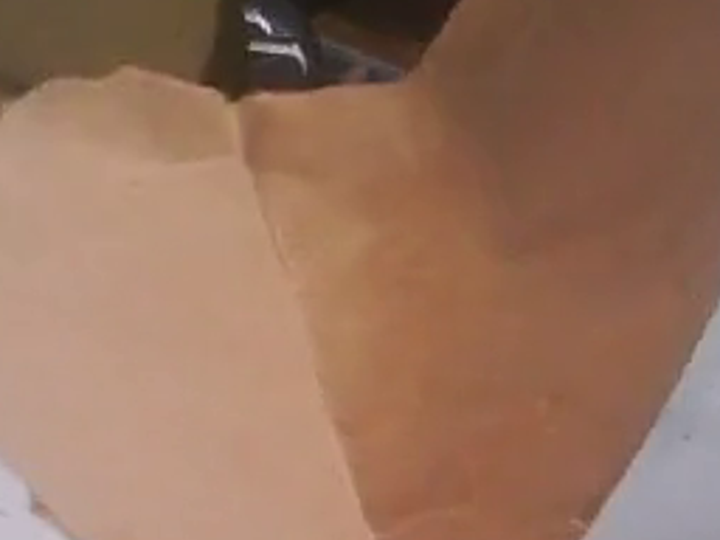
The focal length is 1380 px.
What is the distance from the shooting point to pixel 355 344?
22.5 cm

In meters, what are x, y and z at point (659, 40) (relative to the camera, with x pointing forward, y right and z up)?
(0.239, 0.052, 0.039)

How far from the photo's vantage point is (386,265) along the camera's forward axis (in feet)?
0.692

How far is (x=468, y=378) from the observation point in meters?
0.257

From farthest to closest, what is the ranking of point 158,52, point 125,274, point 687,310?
point 687,310 > point 158,52 > point 125,274

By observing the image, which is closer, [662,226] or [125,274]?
[125,274]

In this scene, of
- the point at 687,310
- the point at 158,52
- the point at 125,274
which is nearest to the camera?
the point at 125,274

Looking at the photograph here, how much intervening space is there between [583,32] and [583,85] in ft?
0.033

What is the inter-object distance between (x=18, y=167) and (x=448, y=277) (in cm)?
6.8

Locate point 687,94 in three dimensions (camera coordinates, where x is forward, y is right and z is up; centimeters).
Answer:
(25.9, 6.2, 3.3)

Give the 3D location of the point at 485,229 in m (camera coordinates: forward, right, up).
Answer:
(0.218, 0.020, 0.006)

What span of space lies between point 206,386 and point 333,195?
67 mm

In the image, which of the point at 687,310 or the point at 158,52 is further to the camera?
the point at 687,310

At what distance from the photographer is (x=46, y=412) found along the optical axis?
0.966ft

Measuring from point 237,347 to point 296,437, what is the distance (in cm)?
3.1

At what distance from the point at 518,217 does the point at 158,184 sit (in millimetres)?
60

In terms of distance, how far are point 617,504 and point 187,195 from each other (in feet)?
0.877

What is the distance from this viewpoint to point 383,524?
286 mm

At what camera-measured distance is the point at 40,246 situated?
0.224 meters

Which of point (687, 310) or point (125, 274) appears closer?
point (125, 274)

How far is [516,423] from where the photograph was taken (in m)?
0.290

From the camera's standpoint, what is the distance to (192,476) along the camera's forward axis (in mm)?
294

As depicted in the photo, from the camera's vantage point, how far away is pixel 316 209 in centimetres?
19.6
